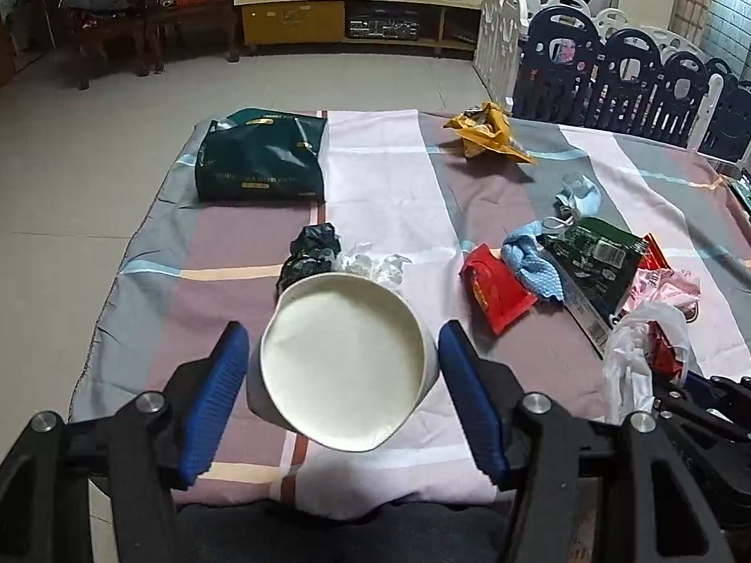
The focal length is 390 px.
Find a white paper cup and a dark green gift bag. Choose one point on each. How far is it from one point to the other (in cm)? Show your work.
White paper cup: pixel (346, 362), depth: about 10.3 cm
Dark green gift bag: pixel (264, 158), depth: about 41.8 cm
Gap across the image: about 14.6 cm
Depth gap = 41.8 - 10.3 = 31.5 cm
Straight-line distance = sqrt(gap across the image^2 + depth gap^2) = sqrt(14.6^2 + 31.5^2) = 34.7 cm
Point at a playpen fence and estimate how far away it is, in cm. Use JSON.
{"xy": [640, 80], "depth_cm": 125.6}
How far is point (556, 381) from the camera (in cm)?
27.8
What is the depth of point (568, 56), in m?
1.291
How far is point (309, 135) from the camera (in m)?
0.421
